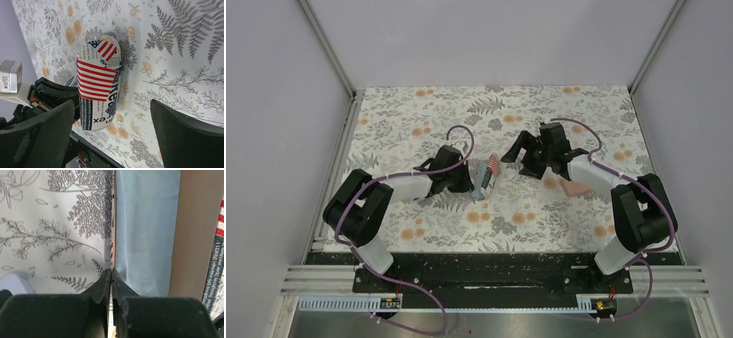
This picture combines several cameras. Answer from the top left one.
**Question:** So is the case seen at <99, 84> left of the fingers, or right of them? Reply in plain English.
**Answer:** To line up with the case seen at <99, 84>, the gripper must shift left.

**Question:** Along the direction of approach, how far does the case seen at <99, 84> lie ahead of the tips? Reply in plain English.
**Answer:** Moving straight along its axis, the tool tip reaches the level of the case seen at <99, 84> after 4.6 centimetres.

